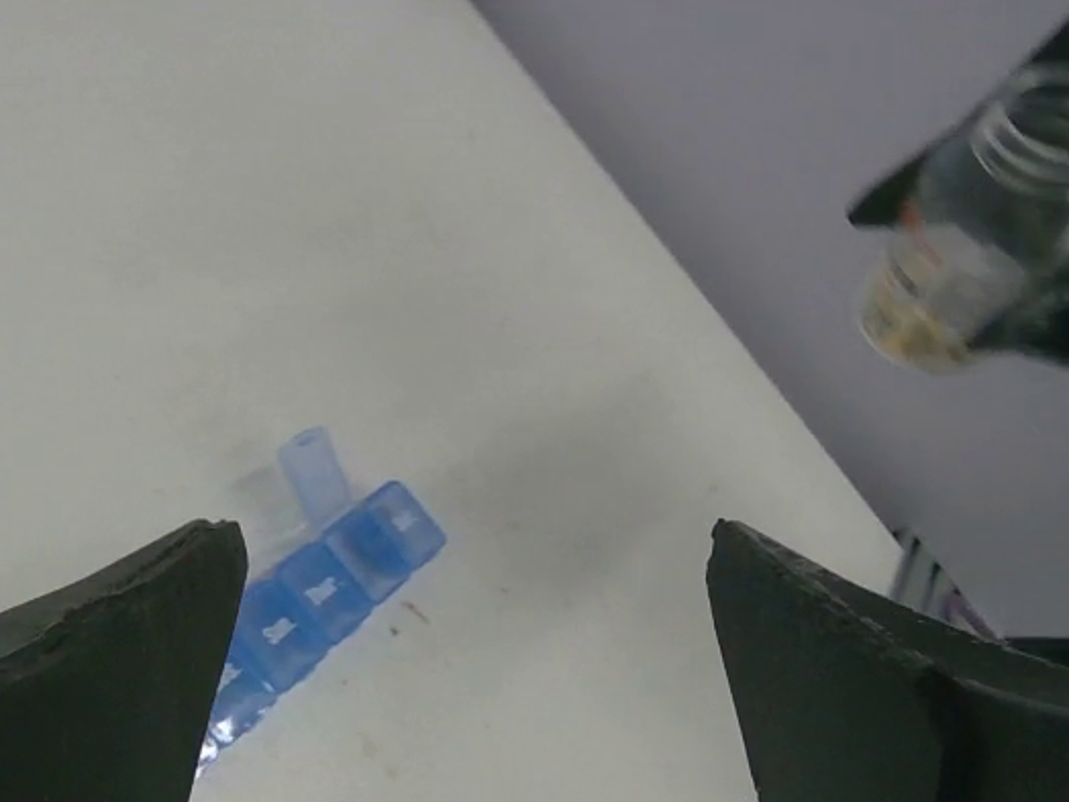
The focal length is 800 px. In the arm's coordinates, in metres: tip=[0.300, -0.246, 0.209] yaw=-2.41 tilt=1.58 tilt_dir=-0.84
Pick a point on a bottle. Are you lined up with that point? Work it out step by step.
Bottle: at (1006, 211)
Where the gripper would land if lowered vertically: (157, 793)
Error right in the image: about 0.118 m
Error up in the image: about 0.106 m
Image right, in the arm's axes = (cos(yaw), sin(yaw)) = (cos(-2.41), sin(-2.41)) = (-0.744, -0.668)
Image up, in the arm's axes = (-sin(yaw), cos(yaw)) = (0.668, -0.744)
Move = error right * image right + error up * image up = 0.118 * (-0.744, -0.668) + 0.106 * (0.668, -0.744) = (-0.017, -0.158) m
New position = tip + move = (0.300, -0.246) + (-0.017, -0.158) = (0.283, -0.404) m
Distance to move = sqrt((-0.017)^2 + (-0.158)^2) = 0.159 m
Lined up (within 0.02 m)? 0.159 >= 0.02, so no
